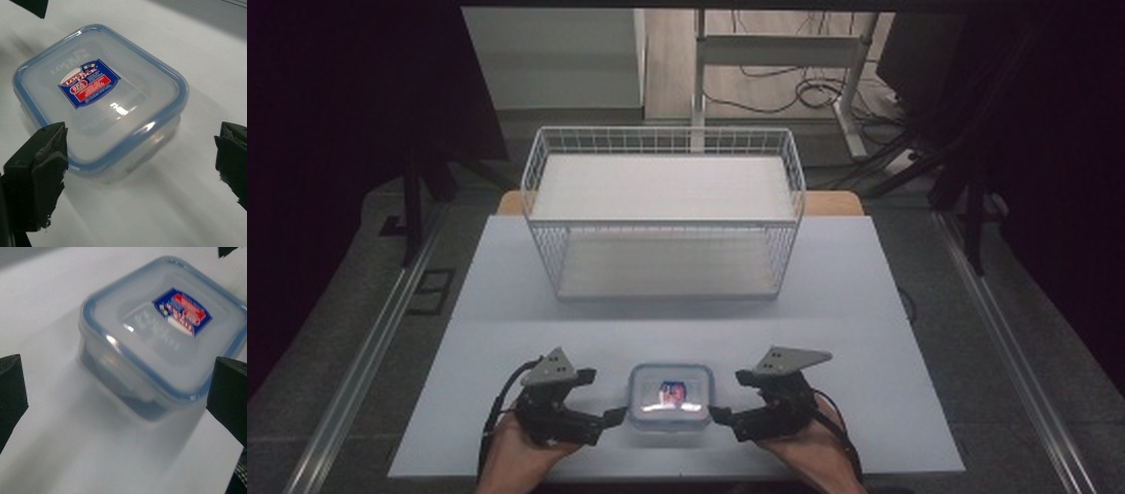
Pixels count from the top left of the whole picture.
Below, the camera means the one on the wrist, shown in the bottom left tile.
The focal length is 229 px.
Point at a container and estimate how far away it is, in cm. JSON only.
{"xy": [165, 331], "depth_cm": 14.1}
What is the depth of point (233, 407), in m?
0.08
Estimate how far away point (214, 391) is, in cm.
9.1
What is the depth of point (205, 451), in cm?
16.2
